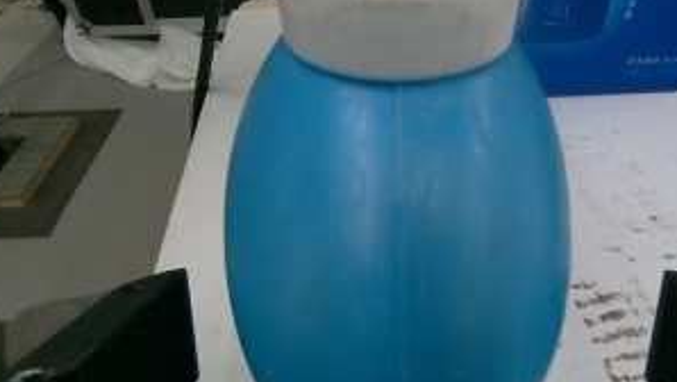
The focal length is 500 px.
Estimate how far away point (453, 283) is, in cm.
6.5
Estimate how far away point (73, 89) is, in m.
1.743
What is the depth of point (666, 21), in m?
0.353
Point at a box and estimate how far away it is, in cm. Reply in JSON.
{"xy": [614, 39], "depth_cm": 36.0}
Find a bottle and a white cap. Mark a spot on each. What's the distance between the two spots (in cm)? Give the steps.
Bottle: pixel (396, 203), depth: about 6.2 cm
White cap: pixel (396, 35), depth: about 5.5 cm
Gap across the image: about 1.8 cm
Depth gap = 6.2 - 5.5 = 0.7 cm
Straight-line distance = sqrt(gap across the image^2 + depth gap^2) = sqrt(1.8^2 + 0.7^2) = 1.9 cm
